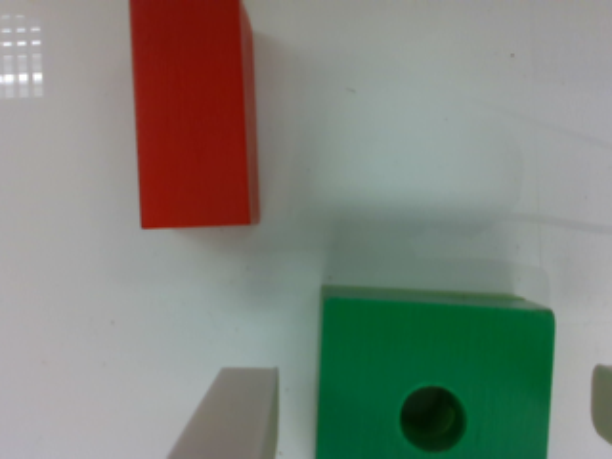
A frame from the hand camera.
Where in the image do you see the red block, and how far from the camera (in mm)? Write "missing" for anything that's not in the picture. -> [196, 109], 150 millimeters
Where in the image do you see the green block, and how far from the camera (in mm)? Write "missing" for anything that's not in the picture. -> [435, 377], 154 millimeters
